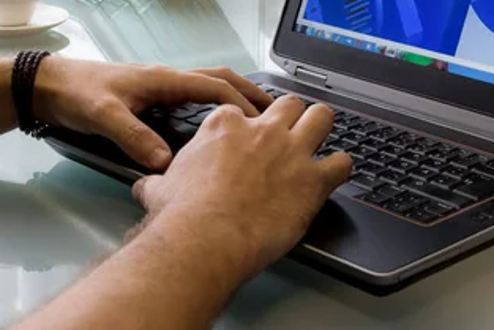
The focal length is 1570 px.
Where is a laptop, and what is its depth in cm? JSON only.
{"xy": [464, 32], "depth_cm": 120.4}
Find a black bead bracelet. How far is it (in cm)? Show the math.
Position in the image: (26, 90)
Edge pixels: (26, 51), (30, 136)
Apparent span = √((30 − 26)² + (136 − 51)²) = 85 px
Real span ≈ 6.5 cm
Distance = focal length × real span / apparent span = 1570 × 6.5 / 85 = 120.1 cm
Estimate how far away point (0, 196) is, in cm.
109.8
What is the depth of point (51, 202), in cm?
108.7
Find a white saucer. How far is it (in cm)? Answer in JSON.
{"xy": [32, 27], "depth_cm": 147.1}
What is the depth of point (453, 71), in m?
1.20
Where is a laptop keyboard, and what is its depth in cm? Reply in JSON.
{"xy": [401, 165], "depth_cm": 109.1}
